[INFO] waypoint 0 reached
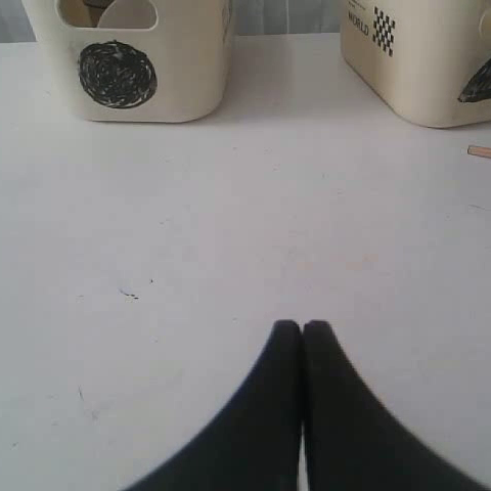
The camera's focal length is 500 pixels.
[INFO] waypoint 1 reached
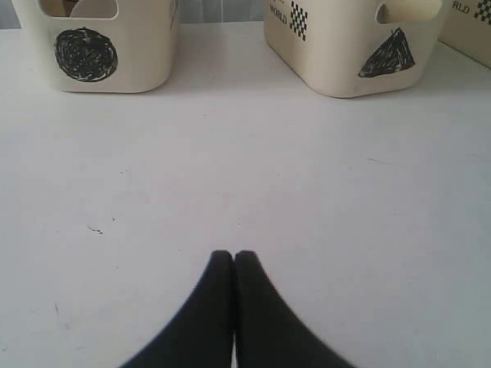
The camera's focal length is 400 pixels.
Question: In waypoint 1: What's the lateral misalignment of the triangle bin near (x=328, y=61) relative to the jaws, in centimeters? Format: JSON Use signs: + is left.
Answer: {"left_cm": -11.1}

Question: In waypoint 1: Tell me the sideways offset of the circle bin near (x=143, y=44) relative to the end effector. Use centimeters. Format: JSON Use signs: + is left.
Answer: {"left_cm": 9.3}

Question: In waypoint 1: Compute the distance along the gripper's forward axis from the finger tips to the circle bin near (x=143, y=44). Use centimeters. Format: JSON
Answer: {"answer_cm": 36.1}

